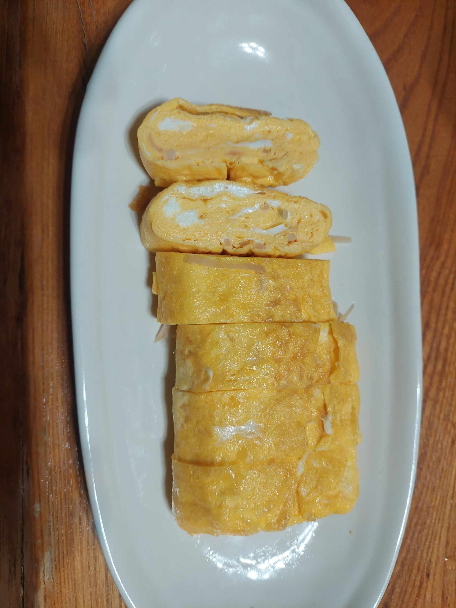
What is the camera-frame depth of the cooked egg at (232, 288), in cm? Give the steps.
Opposite edges: (155, 290), (330, 290)
Real size across the line of sight ≈ 8.6 cm
Size in the image = 330 - 155 = 175 px
Focal length ≈ 420 px
Distance from the camera = focal length * real size / size in the image = 420 * 8.6 / 175 = 20.6 cm
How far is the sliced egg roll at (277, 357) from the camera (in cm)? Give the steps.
Opposite edges: (175, 359), (356, 354)
Real size across the line of sight ≈ 9.0 cm
Size in the image = sqrt((356 - 175)^2 + (359 - 354)^2) = 181 px
Distance from the camera = focal length * real size / size in the image = 420 * 9.0 / 181 = 20.9 cm
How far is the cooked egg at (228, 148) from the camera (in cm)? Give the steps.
Opposite edges: (137, 142), (319, 141)
Real size across the line of sight ≈ 8.9 cm
Size in the image = sqrt((319 - 137)^2 + (142 - 141)^2) = 182 px
Distance from the camera = focal length * real size / size in the image = 420 * 8.9 / 182 = 20.5 cm
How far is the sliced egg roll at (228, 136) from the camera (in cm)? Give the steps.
Opposite edges: (138, 142), (319, 142)
Real size across the line of sight ≈ 8.9 cm
Size in the image = 319 - 138 = 181 px
Distance from the camera = focal length * real size / size in the image = 420 * 8.9 / 181 = 20.7 cm
